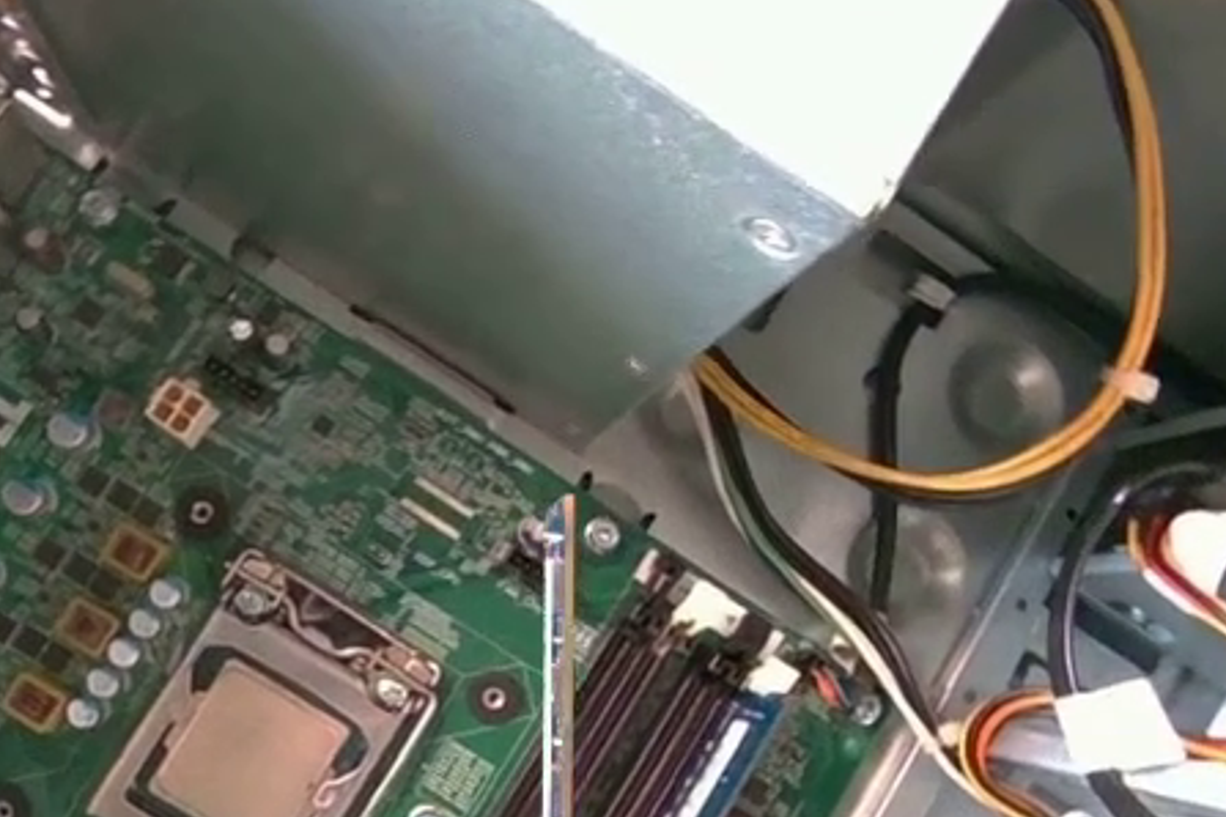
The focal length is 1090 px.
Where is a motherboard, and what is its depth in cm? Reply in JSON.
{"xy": [89, 785], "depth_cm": 22.8}
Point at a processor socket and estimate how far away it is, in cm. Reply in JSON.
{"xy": [294, 703], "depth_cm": 23.0}
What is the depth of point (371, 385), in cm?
24.2
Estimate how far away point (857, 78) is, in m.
0.106
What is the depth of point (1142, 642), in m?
0.262
